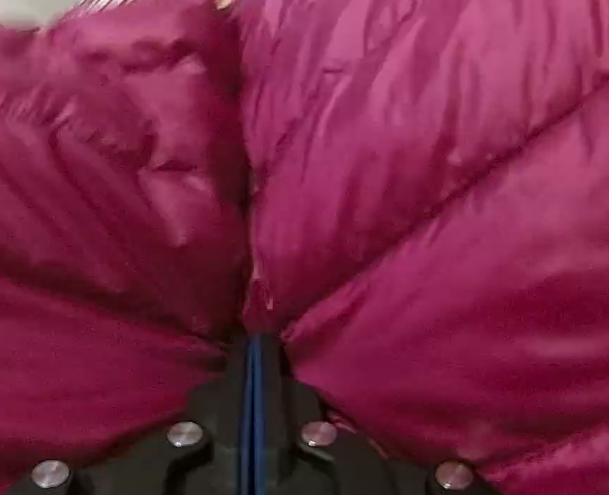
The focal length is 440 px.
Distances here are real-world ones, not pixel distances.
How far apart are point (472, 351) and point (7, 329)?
4.11 inches

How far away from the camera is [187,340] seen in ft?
0.364

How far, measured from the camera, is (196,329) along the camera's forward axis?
11.5cm

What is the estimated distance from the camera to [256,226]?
129 millimetres

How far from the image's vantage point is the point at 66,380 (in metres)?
0.085

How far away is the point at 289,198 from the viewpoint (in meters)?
0.122

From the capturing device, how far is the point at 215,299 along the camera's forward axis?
12.0 centimetres

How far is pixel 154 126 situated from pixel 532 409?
0.128m

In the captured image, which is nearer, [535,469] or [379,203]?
[535,469]

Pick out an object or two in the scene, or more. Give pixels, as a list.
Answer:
- magenta quilted puffer jacket (477, 110)

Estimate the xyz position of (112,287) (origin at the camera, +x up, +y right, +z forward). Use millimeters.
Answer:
(-10, -48, 102)

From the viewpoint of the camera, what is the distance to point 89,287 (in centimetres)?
9.9

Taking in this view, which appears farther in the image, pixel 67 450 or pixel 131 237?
pixel 131 237

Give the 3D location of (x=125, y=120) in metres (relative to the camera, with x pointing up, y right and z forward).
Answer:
(0.040, -0.055, 0.123)

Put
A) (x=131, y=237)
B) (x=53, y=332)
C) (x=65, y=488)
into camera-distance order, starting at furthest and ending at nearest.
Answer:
(x=131, y=237)
(x=53, y=332)
(x=65, y=488)

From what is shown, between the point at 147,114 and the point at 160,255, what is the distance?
4.9 centimetres

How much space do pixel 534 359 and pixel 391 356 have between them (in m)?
0.033

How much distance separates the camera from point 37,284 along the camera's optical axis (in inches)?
3.66
